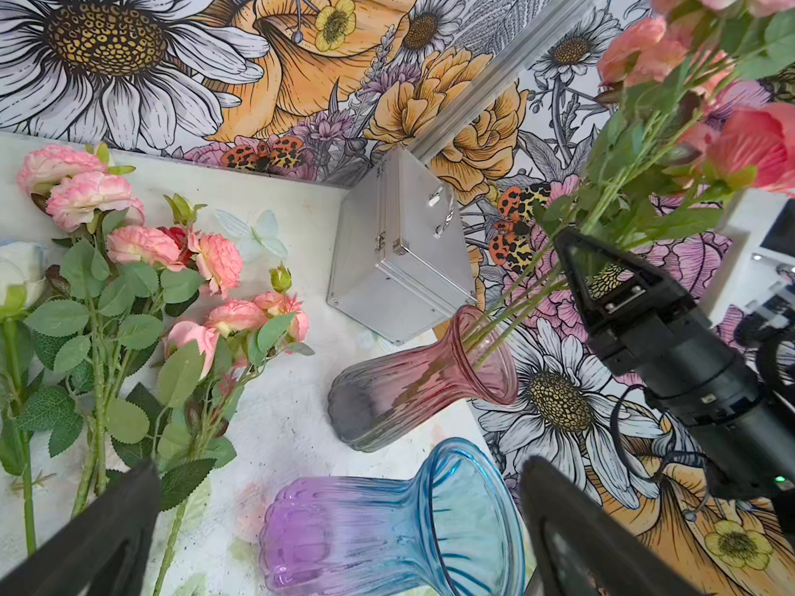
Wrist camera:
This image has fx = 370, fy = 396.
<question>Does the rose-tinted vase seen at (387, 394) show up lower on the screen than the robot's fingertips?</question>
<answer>no</answer>
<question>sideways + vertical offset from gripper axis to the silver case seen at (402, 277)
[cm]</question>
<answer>right by 7.9, then down by 15.0</answer>
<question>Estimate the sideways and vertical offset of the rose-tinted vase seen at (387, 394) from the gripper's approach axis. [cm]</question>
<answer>right by 4.9, then down by 22.3</answer>
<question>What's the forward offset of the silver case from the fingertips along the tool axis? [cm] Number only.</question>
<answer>39.5</answer>
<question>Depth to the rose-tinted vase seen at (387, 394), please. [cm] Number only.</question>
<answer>42.9</answer>
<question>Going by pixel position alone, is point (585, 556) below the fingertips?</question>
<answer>yes</answer>
